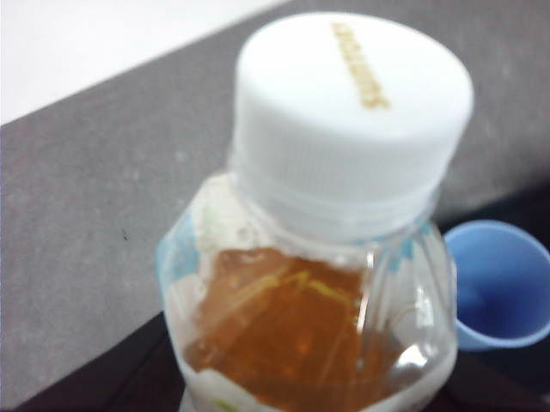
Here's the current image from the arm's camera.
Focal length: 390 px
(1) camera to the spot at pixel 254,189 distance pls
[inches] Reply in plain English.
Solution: The spot at pixel 254,189 sits about 10.9 inches away.
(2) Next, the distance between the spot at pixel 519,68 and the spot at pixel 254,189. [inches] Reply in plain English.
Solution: roughly 15.2 inches
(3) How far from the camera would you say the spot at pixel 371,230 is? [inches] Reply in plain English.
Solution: Estimated at 11.9 inches.
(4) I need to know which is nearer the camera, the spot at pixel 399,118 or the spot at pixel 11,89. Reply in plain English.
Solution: It's the spot at pixel 399,118.
